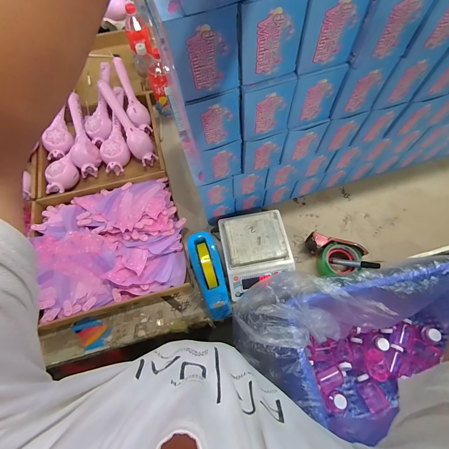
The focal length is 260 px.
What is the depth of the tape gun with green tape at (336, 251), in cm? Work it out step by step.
Endpoints: (306, 238), (367, 254)
Real span: about 16.9 cm
Span in pixels = sqrt((367 - 306)^2 + (254 - 238)^2) = 63 px
Depth = focal length * real span / span in pixels = 260 * 16.9 / 63 = 69.7 cm
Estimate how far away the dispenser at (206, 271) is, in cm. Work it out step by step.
Endpoints: (197, 232), (223, 319)
Real span: about 22.5 cm
Span in pixels = sqrt((223 - 197)^2 + (319 - 232)^2) = 91 px
Depth = focal length * real span / span in pixels = 260 * 22.5 / 91 = 64.3 cm
